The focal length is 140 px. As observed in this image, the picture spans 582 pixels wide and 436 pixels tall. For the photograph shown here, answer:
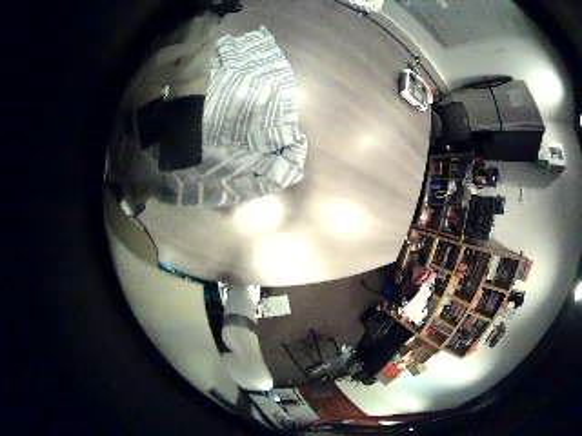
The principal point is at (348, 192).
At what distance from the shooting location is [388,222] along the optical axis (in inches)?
18.90

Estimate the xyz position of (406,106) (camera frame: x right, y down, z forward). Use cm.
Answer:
(24.5, -36.8, 49.8)

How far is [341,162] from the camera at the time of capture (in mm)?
359

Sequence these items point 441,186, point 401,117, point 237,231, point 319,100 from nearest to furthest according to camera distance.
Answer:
point 237,231 < point 319,100 < point 401,117 < point 441,186

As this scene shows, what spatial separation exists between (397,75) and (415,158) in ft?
1.28

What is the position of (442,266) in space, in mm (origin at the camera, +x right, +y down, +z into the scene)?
(1250, 991, 1452)

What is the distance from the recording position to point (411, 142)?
52.5 cm

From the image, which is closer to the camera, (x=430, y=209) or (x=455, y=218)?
(x=455, y=218)

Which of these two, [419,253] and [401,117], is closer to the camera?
[401,117]

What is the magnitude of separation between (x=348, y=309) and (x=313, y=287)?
72.7 centimetres

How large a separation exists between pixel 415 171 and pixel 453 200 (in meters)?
1.77

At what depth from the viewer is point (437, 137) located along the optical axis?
1332 mm

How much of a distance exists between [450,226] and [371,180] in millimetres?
1852

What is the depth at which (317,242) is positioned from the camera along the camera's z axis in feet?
1.12

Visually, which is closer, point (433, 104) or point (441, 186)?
point (433, 104)

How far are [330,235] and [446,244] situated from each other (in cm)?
203.1

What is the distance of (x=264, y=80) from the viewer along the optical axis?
0.728ft

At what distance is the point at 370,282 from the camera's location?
1.61 meters

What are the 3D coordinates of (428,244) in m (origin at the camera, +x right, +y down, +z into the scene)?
(1.239, 0.821, 1.875)

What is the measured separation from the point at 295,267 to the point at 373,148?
414 millimetres

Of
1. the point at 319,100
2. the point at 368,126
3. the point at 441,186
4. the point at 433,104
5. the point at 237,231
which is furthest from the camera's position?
the point at 441,186

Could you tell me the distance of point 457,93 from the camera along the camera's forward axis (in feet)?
4.35

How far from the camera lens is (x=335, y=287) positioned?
4.348 ft
